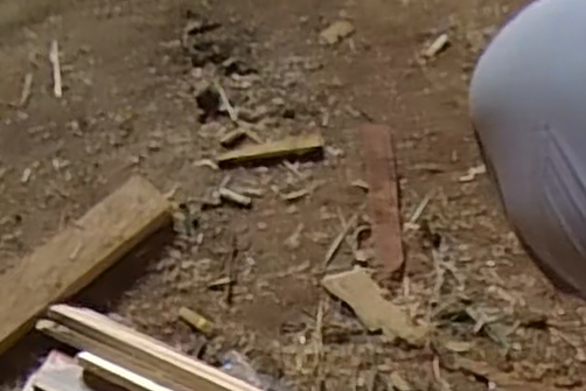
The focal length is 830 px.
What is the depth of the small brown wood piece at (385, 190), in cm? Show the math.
Edge pixels: (374, 123), (391, 276)
Actual size: about 15.1 cm
Size in pixels = sqrt((391 - 374)^2 + (276 - 123)^2) = 154 px
Depth = focal length * actual size / size in pixels = 830 * 15.1 / 154 = 81.4 cm
